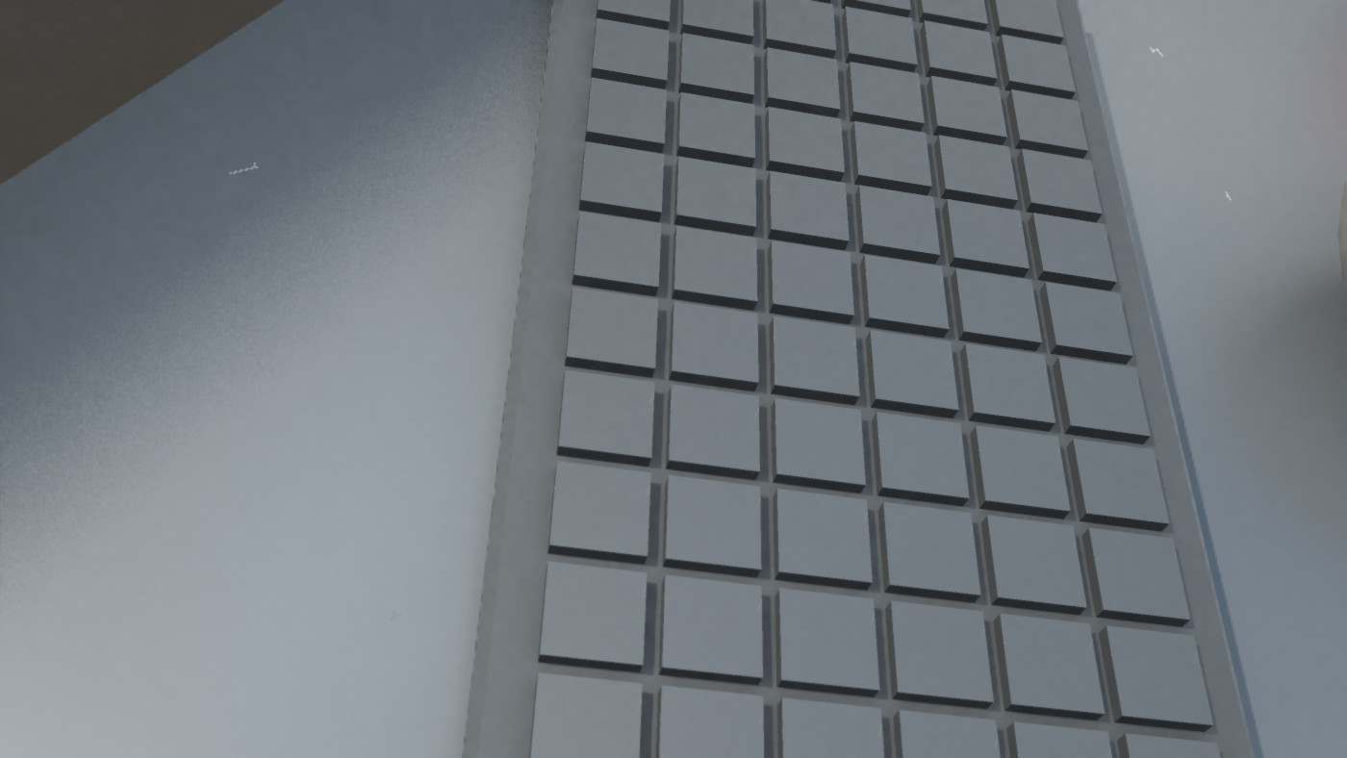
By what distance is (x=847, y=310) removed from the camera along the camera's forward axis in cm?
26.1

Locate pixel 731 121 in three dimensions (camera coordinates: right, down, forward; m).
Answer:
(0.012, -0.054, 0.285)

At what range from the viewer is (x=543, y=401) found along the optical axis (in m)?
0.239

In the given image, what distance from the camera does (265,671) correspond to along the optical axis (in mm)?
216

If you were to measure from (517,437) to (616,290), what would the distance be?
1.52 inches

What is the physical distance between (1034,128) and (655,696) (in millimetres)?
162

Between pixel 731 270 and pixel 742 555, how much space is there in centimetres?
6.1

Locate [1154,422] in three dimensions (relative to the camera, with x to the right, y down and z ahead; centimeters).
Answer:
(9.3, 0.8, 26.4)

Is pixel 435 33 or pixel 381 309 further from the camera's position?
pixel 435 33

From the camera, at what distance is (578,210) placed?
26.7cm

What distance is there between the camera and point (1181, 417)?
284mm

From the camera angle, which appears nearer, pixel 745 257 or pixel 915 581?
pixel 915 581

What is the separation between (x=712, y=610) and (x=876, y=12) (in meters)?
0.162

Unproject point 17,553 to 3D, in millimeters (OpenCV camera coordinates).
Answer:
(-105, 28, 219)

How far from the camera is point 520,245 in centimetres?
27.7

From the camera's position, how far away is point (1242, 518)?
0.892ft

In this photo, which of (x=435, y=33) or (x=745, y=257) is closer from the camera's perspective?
(x=745, y=257)

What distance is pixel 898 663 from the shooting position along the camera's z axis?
219mm

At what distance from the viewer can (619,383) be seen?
241mm

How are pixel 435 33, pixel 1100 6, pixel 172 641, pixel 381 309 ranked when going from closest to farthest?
pixel 172 641 < pixel 381 309 < pixel 435 33 < pixel 1100 6

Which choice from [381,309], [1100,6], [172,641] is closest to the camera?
[172,641]

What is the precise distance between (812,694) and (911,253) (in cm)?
9.8

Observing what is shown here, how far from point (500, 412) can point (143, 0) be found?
45.7 cm
